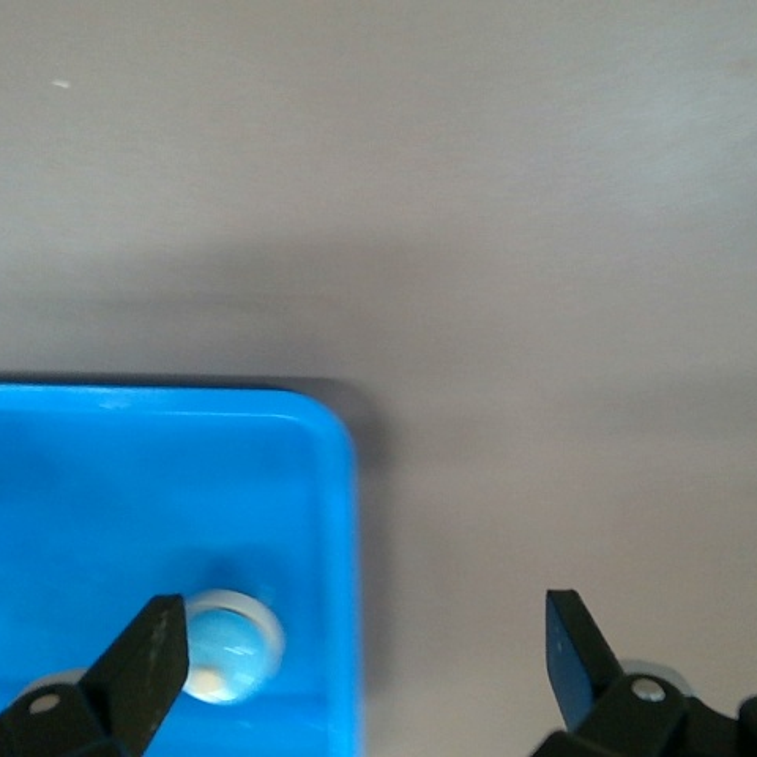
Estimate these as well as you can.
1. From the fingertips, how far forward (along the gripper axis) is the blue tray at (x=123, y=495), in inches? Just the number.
7.7
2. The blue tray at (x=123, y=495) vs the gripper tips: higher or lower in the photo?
higher
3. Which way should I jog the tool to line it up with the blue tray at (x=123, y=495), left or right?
left
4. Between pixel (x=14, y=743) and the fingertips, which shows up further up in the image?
the fingertips
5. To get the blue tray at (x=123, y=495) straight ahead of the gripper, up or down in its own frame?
down
